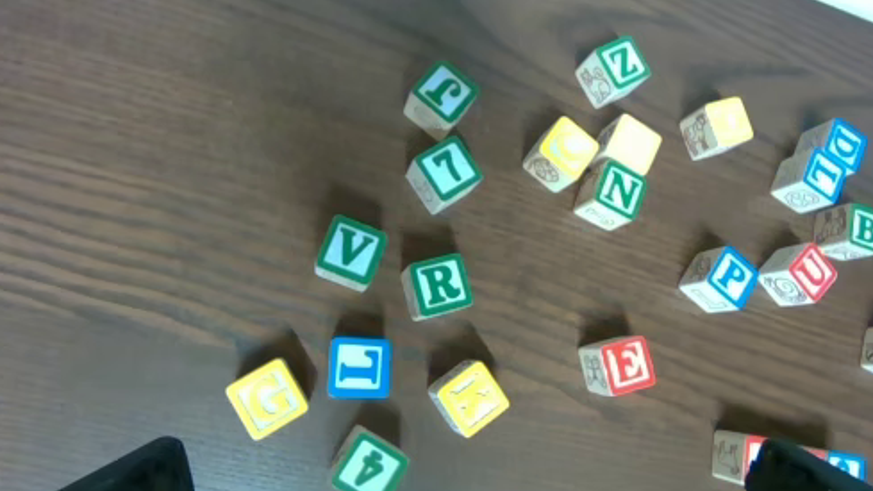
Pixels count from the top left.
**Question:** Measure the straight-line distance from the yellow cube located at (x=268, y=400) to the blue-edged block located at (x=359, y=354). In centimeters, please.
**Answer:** 4.9

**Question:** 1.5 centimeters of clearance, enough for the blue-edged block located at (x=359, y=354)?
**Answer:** Nope.

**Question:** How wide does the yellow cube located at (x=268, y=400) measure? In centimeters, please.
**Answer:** 3.0

